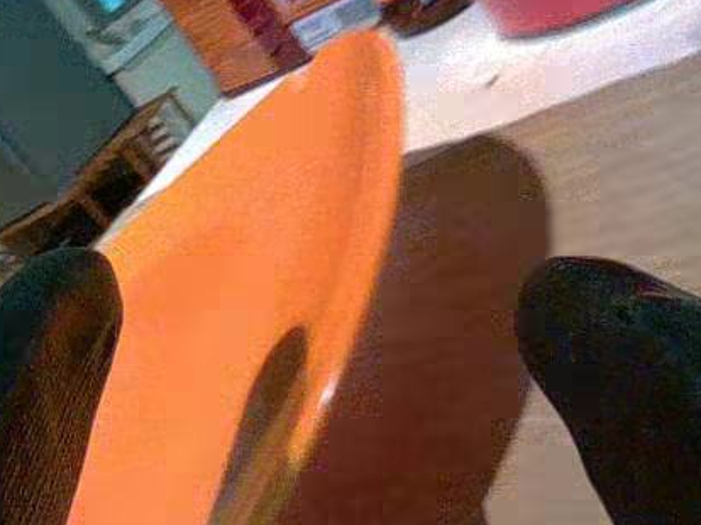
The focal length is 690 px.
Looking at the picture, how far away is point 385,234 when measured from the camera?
103 mm

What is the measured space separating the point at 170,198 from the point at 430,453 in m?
0.156

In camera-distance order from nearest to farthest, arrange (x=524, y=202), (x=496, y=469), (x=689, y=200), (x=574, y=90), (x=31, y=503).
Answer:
(x=31, y=503)
(x=496, y=469)
(x=689, y=200)
(x=524, y=202)
(x=574, y=90)

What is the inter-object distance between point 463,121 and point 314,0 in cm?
21.9

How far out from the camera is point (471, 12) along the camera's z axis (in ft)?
1.182

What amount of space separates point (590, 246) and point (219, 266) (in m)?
0.113

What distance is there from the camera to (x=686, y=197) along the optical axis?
0.521ft

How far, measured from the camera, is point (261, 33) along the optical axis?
46.1 centimetres

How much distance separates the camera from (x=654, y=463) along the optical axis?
7.7 centimetres

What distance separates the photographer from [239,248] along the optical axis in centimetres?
21.6

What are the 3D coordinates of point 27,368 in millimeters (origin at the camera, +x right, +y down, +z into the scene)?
(-33, 11, 66)

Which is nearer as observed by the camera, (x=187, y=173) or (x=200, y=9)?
(x=187, y=173)

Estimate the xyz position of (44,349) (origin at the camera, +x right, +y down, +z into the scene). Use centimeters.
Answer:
(-3.3, 0.9, 7.0)

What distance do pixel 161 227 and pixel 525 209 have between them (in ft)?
0.449

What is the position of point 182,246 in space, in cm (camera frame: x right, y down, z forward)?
(-6.2, -0.6, 24.4)

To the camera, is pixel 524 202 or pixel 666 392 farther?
pixel 524 202

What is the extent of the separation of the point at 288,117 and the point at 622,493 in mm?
159

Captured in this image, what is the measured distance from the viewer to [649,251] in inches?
6.00

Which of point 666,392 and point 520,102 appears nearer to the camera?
point 666,392

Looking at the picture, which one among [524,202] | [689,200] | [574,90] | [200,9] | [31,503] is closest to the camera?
[31,503]

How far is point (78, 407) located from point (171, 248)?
17.0 cm

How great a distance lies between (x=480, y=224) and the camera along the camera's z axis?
0.195 meters

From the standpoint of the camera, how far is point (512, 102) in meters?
0.252
